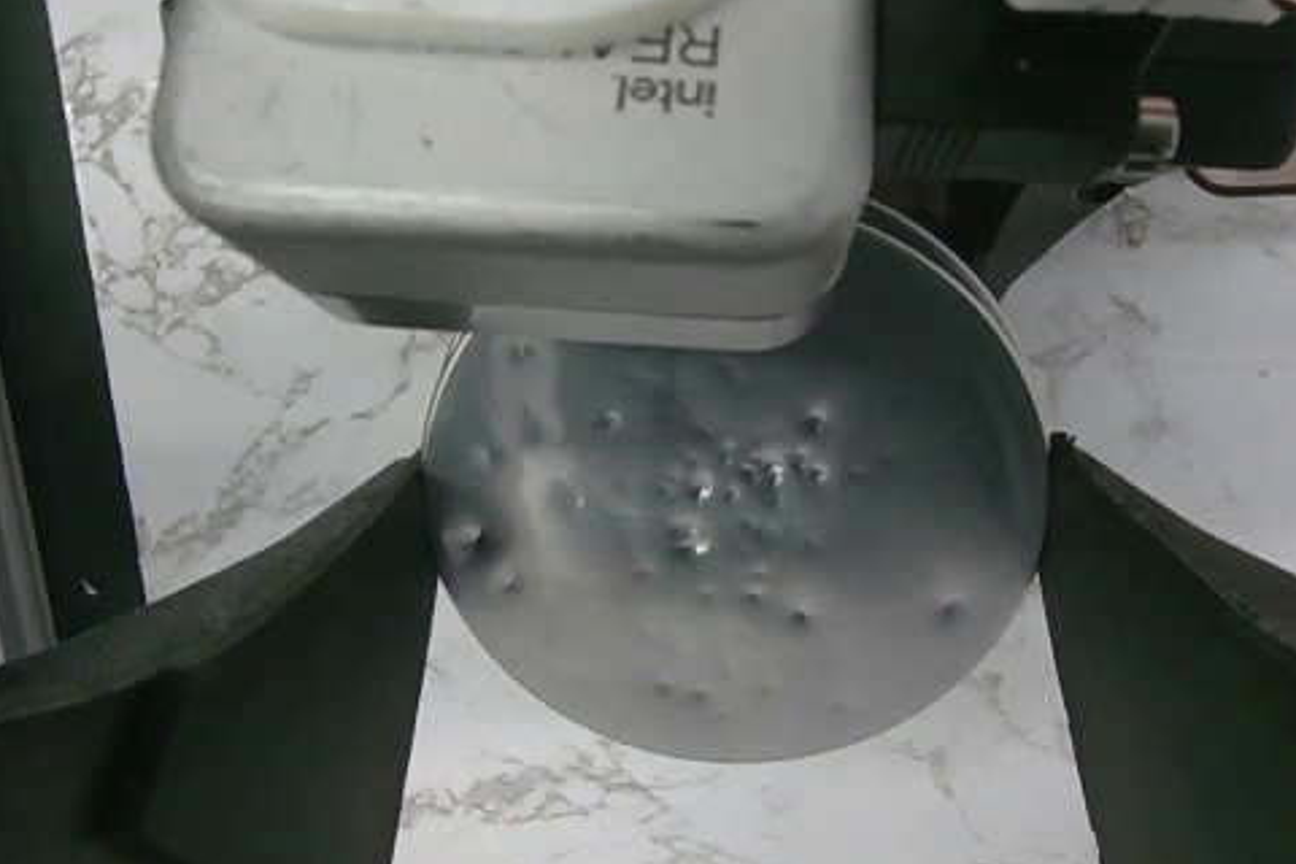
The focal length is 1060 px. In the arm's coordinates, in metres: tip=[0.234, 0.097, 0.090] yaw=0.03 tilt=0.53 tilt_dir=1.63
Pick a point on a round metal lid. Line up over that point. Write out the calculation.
Round metal lid: at (741, 557)
Spot straight below the gripper: (743, 485)
Error right in the image ≈ 0.000 m
Error up in the image ≈ -0.006 m
Image right, in the arm's axes = (cos(yaw), sin(yaw)) = (cos(0.03), sin(0.03)) = (1.000, 0.030)
Image up, in the arm's axes = (-sin(yaw), cos(yaw)) = (-0.030, 1.000)
Move = error right × image right + error up × image up = 0.000 × (1.000, 0.030) + (-0.006) × (-0.030, 1.000) = (0.000, -0.006) m
Target = tip + move = (0.234, 0.097) + (0.000, -0.006) = (0.234, 0.091) m
Distance to move = √(0.000² + (-0.006)²) = 0.006 m
Lined up before moving (within 0.02 m)? 0.006 < 0.02, so yes
